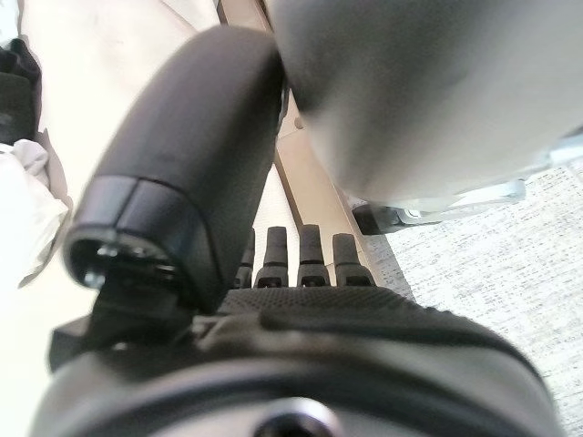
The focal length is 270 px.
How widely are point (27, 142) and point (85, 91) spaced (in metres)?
0.103

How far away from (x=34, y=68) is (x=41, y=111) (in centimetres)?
6.2

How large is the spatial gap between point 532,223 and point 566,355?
0.250 meters

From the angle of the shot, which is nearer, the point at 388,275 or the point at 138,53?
the point at 138,53

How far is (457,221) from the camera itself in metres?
0.550

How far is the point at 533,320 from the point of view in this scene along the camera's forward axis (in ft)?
1.667

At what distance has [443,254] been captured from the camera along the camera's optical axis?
55.9 cm

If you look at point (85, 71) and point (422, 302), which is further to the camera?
point (422, 302)

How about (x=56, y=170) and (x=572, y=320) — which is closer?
(x=56, y=170)

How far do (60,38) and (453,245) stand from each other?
30.11 inches

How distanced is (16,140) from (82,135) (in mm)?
69

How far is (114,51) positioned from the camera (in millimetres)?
407

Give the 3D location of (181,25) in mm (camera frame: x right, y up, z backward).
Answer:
(-155, 338, -485)

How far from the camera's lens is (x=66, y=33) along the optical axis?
1.334ft

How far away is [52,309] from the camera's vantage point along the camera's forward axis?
1.121 ft

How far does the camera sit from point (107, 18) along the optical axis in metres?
0.422

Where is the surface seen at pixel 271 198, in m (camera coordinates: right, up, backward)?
(0.002, 0.026, -0.389)

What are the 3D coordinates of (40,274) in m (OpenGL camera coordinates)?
(-0.256, -0.064, -0.307)

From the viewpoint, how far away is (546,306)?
50.1 cm

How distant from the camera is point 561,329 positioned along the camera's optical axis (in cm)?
49.3

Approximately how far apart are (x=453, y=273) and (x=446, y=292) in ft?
0.134
